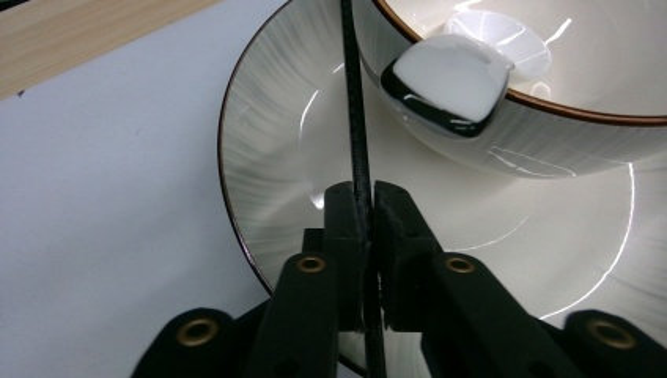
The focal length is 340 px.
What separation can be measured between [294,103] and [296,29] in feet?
0.10

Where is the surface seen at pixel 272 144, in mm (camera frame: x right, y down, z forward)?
(-24, -18, 135)

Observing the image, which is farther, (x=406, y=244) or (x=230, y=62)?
(x=230, y=62)

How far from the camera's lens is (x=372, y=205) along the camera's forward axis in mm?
99

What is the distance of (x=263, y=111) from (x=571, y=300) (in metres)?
0.13

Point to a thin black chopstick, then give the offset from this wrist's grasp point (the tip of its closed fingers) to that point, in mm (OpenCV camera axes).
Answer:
(357, 158), offset (-2, -17, -6)

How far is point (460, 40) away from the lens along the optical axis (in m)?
0.07

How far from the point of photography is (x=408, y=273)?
7.5 centimetres

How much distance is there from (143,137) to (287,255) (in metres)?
0.09

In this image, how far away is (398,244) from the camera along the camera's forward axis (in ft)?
0.24

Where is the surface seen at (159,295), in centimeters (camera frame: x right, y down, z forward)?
(-6.5, 3.9, 12.6)

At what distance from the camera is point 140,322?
123mm

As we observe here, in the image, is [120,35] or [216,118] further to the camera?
[120,35]

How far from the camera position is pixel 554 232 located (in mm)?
129

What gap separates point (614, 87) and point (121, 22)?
24.4 cm

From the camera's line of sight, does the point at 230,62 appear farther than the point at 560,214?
Yes

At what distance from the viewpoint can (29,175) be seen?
145mm

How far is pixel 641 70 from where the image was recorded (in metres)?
0.11

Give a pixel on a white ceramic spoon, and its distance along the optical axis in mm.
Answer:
(449, 77), 52 mm
